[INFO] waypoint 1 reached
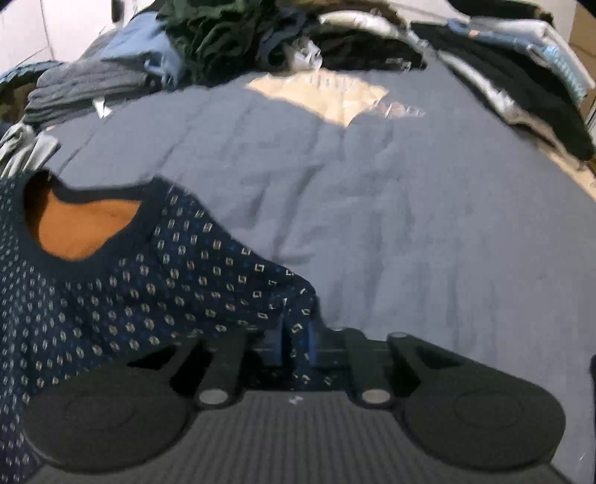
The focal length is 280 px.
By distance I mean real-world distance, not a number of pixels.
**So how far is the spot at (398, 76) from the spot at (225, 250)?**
51.6 centimetres

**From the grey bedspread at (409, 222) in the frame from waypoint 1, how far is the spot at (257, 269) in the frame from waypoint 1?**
13.1 centimetres

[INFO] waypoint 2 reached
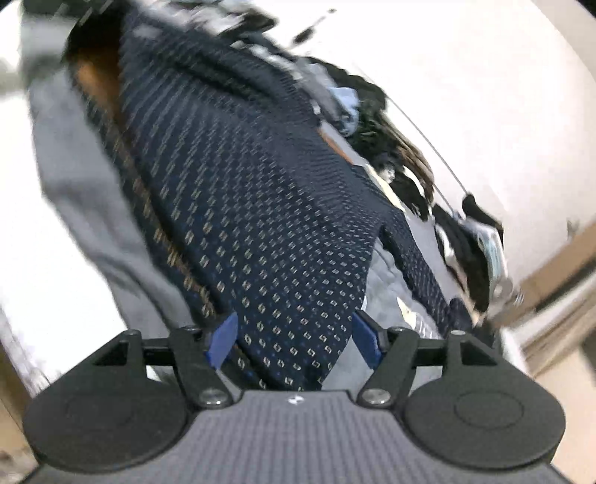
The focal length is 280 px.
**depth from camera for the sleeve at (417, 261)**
49.9 centimetres

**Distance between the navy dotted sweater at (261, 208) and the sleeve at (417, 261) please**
38.3 centimetres

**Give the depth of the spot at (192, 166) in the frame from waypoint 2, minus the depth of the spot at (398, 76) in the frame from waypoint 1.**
-24.8 centimetres

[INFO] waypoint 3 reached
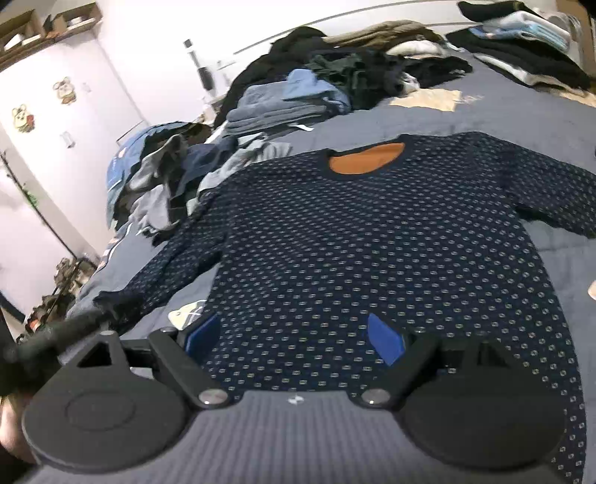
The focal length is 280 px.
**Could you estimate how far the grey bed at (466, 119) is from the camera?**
47.1 centimetres

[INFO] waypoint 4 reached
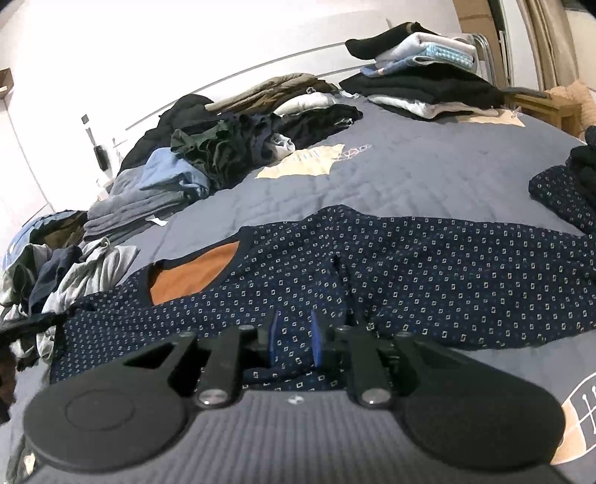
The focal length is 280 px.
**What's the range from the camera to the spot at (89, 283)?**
37.7 centimetres

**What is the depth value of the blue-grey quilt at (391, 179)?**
41.4 centimetres

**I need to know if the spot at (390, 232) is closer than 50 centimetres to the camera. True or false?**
true

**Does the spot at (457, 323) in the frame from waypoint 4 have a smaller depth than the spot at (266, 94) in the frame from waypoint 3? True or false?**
true

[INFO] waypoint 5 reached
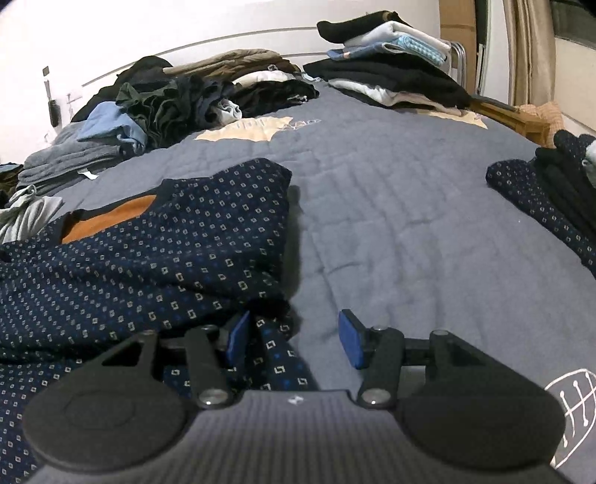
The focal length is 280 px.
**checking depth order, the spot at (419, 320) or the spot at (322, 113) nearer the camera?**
the spot at (419, 320)

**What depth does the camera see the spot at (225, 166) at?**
38.8 centimetres

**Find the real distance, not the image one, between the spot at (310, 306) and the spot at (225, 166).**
28.7 centimetres

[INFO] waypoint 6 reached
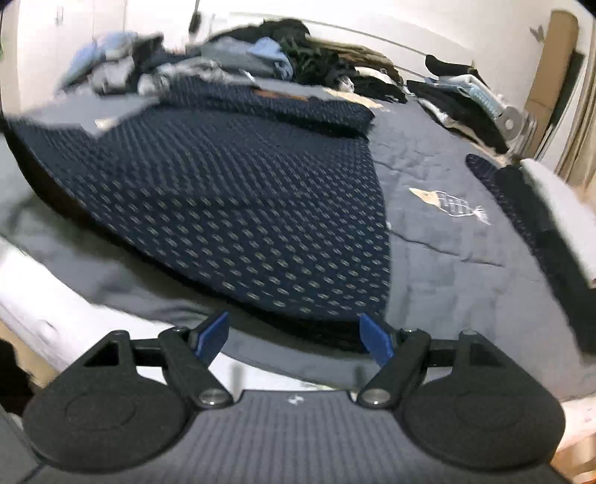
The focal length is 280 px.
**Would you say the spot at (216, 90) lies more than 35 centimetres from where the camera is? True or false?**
true

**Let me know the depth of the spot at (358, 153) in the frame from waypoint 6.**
39.8 centimetres

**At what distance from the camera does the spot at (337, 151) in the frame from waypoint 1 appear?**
26.2 centimetres

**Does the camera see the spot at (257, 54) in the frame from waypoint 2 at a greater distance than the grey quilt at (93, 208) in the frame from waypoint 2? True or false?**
true

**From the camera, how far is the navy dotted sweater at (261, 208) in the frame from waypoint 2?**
22.8 centimetres

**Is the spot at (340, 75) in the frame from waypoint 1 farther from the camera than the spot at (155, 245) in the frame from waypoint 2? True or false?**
true

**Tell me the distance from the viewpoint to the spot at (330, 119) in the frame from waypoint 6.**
44.4 centimetres

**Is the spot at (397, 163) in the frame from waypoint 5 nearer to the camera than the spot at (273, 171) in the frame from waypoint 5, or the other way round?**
the spot at (273, 171) in the frame from waypoint 5

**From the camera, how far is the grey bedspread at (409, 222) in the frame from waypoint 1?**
20.6 centimetres

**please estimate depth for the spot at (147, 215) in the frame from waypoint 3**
53.8 centimetres

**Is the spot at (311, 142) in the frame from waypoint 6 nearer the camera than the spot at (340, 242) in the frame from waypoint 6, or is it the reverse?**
the spot at (340, 242) in the frame from waypoint 6

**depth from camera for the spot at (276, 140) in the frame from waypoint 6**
38.7 centimetres

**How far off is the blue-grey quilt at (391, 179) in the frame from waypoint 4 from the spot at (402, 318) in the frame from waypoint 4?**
28.7 centimetres

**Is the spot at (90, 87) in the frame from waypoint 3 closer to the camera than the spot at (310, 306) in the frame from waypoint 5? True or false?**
false

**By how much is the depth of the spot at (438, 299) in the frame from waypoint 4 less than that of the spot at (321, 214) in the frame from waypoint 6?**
6.9 centimetres

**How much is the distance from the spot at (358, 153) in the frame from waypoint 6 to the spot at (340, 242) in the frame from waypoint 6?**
21.6 centimetres

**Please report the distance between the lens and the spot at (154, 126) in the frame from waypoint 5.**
51.3 centimetres

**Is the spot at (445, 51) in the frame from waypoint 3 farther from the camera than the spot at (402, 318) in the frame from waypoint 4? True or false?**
true

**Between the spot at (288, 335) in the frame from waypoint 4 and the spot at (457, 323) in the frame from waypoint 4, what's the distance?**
13.3 centimetres

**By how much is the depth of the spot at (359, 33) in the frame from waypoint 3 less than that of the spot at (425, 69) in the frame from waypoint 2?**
46.6 centimetres

